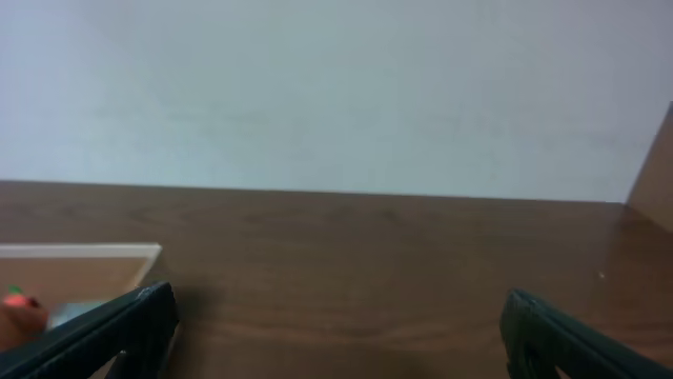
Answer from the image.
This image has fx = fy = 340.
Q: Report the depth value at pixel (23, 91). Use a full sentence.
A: From the viewpoint of this photo, pixel (23, 91) is 0.569 metres away.
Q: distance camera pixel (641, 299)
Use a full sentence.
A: The estimated depth of pixel (641, 299) from the camera is 0.401 metres.
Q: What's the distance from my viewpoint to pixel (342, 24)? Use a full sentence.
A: The scene depth at pixel (342, 24) is 0.519 metres.
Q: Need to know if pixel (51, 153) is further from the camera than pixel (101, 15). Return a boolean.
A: True
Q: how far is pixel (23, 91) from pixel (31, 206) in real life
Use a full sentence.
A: As the crow flies, pixel (31, 206) to pixel (23, 91) is 0.196 metres.
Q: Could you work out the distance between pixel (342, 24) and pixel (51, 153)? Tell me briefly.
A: Straight-line distance, pixel (342, 24) to pixel (51, 153): 0.568 metres.
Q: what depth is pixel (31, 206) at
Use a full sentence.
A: The camera is separated from pixel (31, 206) by 0.554 metres.
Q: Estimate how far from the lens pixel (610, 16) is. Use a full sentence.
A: From the lens, pixel (610, 16) is about 0.512 metres away.
